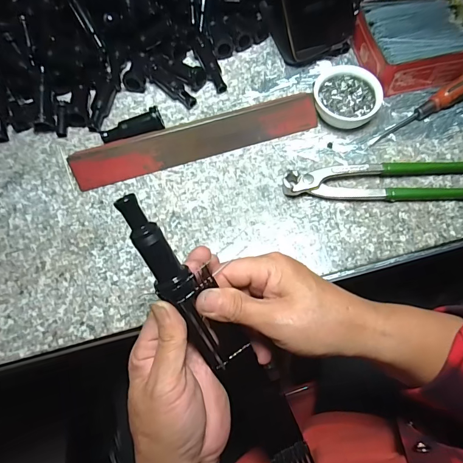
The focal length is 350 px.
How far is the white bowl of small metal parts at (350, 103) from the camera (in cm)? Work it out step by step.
Edge pixels: (313, 97), (383, 97)
Actual span: about 7.7 cm
Span in pixels = 383 - 313 = 70 px
Distance = focal length * actual span / span in pixels = 350 * 7.7 / 70 = 38.5 cm
